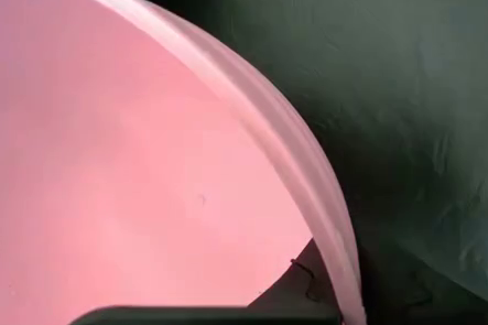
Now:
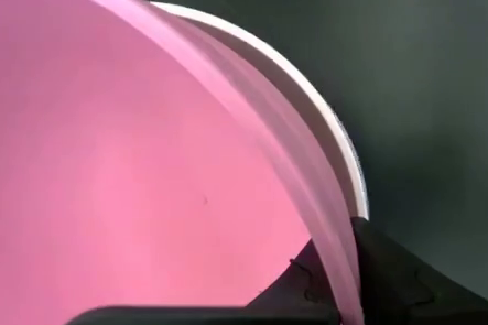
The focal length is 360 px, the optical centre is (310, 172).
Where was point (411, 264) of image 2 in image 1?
on the gripper
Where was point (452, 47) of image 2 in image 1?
out of view
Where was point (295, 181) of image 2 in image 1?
moved
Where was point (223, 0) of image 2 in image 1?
out of view
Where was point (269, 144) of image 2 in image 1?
moved
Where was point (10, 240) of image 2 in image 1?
out of view
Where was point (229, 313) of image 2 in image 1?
on the gripper
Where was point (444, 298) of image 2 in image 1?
on the gripper
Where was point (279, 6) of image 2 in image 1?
out of view
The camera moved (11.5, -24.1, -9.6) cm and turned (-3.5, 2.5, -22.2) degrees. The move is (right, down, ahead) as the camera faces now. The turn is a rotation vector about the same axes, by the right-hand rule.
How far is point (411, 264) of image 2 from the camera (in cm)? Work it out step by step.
Same point in image 1: it moves with the camera, so can't triangulate
Depth by eye ≈ 7.3 cm
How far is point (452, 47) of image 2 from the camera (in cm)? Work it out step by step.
Same point in image 1: out of view, so can't triangulate
Depth by eye ≈ 19.5 cm
